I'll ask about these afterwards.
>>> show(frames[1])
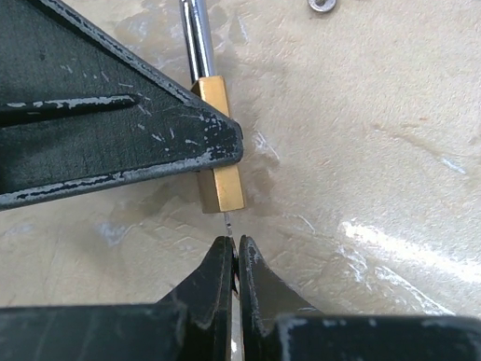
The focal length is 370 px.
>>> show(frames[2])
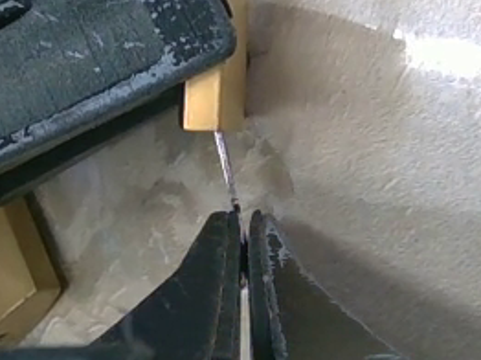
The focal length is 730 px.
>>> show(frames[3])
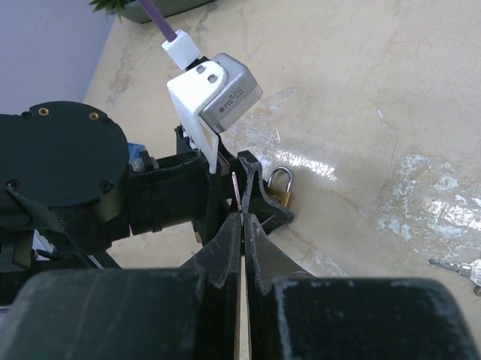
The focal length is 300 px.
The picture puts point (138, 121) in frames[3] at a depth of 0.54 meters.
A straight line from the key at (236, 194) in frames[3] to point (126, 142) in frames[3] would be 0.10 meters long.
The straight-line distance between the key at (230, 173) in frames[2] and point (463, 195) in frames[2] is 0.05 meters.
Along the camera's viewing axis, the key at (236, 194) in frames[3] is 0.23 meters out.
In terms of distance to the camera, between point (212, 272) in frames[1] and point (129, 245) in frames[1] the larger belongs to point (129, 245) in frames[1].
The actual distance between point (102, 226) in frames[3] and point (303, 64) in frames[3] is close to 0.28 meters.
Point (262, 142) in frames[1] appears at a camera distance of 0.19 meters.
